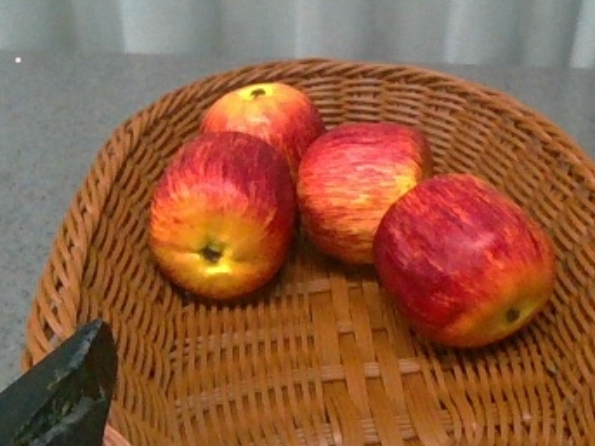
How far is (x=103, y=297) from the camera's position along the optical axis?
272 millimetres

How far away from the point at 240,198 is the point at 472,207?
96 mm

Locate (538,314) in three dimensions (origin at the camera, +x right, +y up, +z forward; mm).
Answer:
(108, -41, 306)

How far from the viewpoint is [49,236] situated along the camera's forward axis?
0.395 m

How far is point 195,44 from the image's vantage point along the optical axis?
67.2cm

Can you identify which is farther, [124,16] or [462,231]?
[124,16]

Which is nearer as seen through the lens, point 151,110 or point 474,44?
point 151,110

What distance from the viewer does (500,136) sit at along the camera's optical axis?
388 mm

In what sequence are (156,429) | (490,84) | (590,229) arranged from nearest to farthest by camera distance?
(156,429) < (590,229) < (490,84)

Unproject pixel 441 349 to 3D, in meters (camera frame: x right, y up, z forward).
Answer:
(0.062, -0.054, 0.297)

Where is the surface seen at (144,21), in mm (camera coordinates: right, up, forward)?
(-142, 188, 643)

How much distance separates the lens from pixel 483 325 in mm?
269

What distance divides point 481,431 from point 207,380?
108 millimetres

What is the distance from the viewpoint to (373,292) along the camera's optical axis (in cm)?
33.3

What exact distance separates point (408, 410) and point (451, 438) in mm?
20

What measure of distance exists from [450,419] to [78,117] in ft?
1.245

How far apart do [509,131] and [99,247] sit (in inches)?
9.06

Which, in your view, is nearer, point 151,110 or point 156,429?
point 156,429

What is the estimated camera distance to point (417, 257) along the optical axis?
27.2cm

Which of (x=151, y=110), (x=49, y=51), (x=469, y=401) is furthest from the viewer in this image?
(x=49, y=51)

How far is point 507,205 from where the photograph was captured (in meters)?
0.277

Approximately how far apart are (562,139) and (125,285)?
0.226m

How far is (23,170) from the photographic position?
0.458 meters
